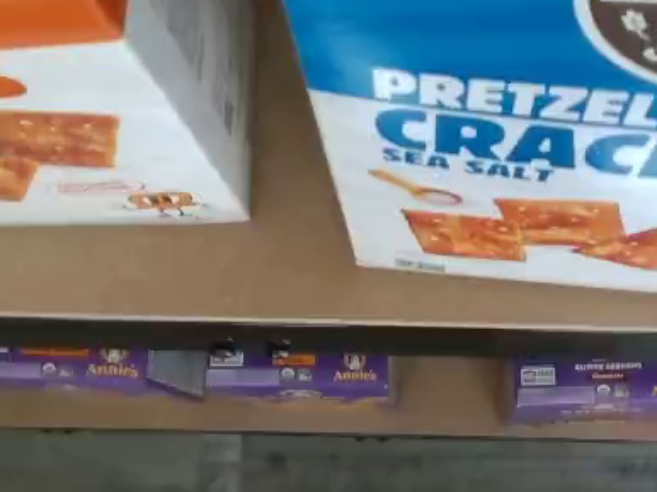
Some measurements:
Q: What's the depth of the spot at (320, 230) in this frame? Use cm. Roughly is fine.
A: Close to 32 centimeters.
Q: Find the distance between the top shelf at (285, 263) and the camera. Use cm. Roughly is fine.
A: 32 centimeters or so.
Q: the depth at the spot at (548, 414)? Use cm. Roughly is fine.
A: Depth: 80 centimeters.
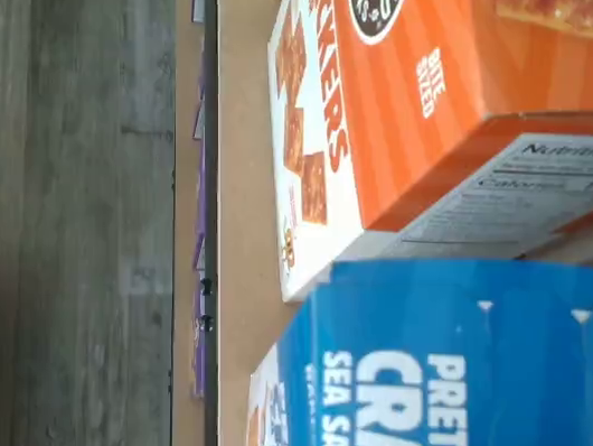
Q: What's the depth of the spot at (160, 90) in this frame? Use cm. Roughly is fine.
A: Close to 113 centimeters.
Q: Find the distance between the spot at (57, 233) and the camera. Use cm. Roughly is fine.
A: 103 centimeters or so.
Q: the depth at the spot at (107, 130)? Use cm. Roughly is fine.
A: Depth: 109 centimeters.
